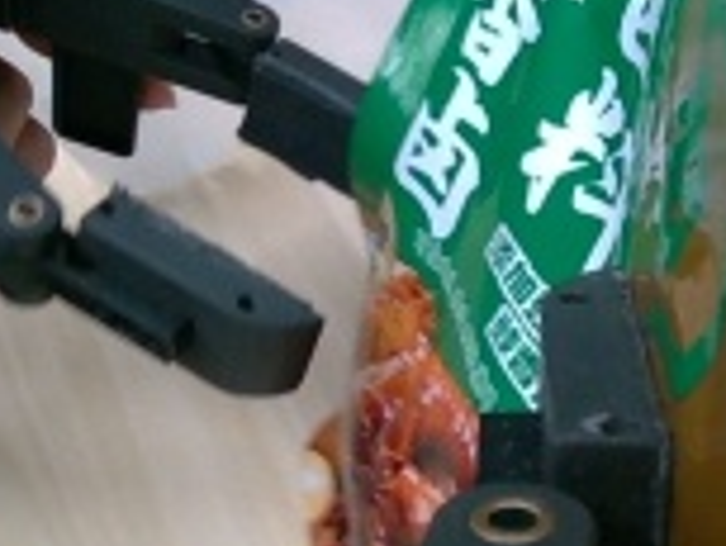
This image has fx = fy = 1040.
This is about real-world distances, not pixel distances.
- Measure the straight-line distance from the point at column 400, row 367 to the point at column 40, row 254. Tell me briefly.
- Around 6.1 cm, point to point.
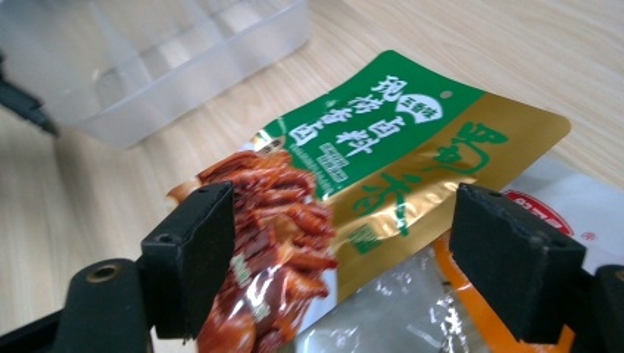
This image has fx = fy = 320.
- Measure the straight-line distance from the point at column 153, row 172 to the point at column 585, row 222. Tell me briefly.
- Around 29.7 cm, point to point.
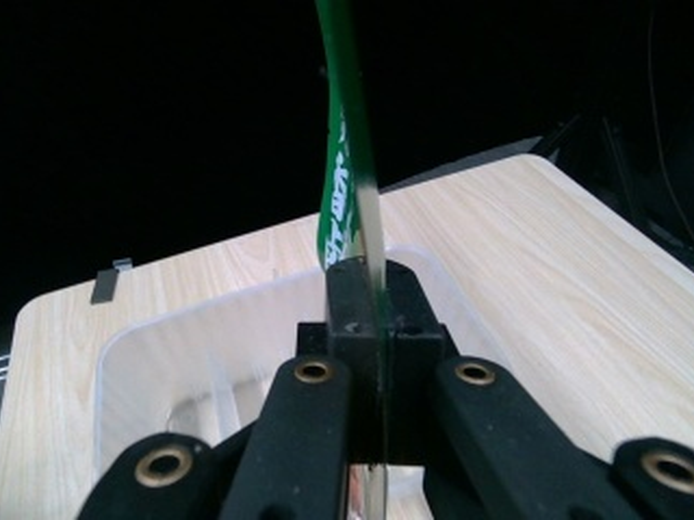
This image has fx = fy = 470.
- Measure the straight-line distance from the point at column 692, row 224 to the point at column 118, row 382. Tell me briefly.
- Around 144.7 cm, point to point.
